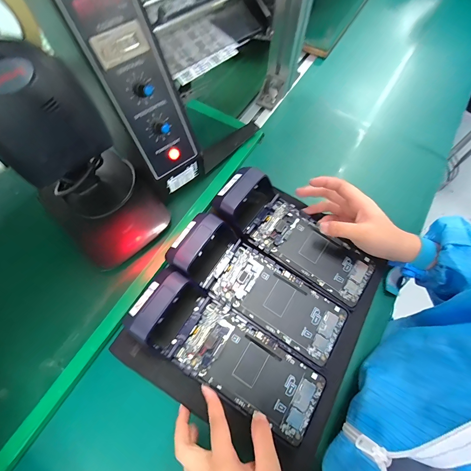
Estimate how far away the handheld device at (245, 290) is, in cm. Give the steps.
Edges: (181, 232), (333, 343)
Actual size ~ 22.1 cm
Size in the image = sqrt((333 - 181)**2 + (343 - 232)**2) = 188 px
Focal length ~ 270 px
Depth = focal length * actual size / size in the image = 270 * 22.1 / 188 = 31.7 cm
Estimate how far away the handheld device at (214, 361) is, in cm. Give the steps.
Edges: (139, 297), (311, 416)
Actual size ~ 23.5 cm
Size in the image = sqrt((311 - 139)**2 + (416 - 297)**2) = 209 px
Depth = focal length * actual size / size in the image = 270 * 23.5 / 209 = 30.4 cm
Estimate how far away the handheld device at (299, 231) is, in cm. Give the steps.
Edges: (225, 184), (364, 290)
Actual size ~ 23.5 cm
Size in the image = sqrt((364 - 225)**2 + (290 - 184)**2) = 175 px
Depth = focal length * actual size / size in the image = 270 * 23.5 / 175 = 36.3 cm
